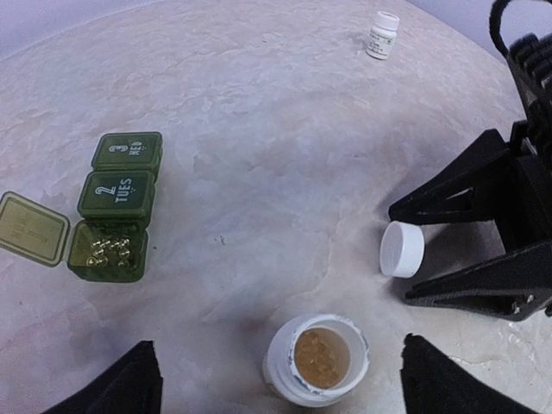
For this image, determine the depth of the spot at [354, 15]. I need it in mm.
=> Looks like 377mm.
Which one's nearer, the spot at [62, 146] or the spot at [147, 208]?
=> The spot at [147, 208] is nearer the lens.
Find the distance between the spot at [194, 140] and the camera. I need it in mm.
=> That's 199mm.
In the actual world, the spot at [354, 15] is how far from the spot at [103, 196] in mm?
=> It comes to 417mm.
how far away is the spot at [103, 196] from the camera in this shot
I need it in mm.
=> Around 139mm.
Checking: how far is the spot at [126, 284] from my camera right now in mm?
=> 140mm from the camera.
